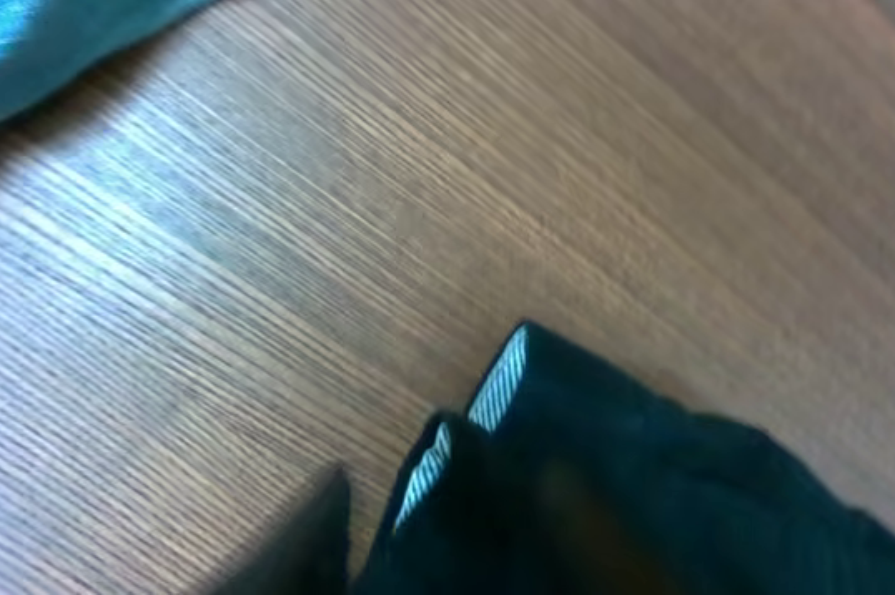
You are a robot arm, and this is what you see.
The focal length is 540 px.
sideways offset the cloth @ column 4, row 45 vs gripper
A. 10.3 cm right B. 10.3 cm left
B
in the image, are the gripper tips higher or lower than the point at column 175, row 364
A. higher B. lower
B
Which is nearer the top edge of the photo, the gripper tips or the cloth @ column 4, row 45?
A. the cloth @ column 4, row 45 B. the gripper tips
A
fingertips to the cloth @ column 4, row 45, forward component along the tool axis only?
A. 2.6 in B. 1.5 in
A
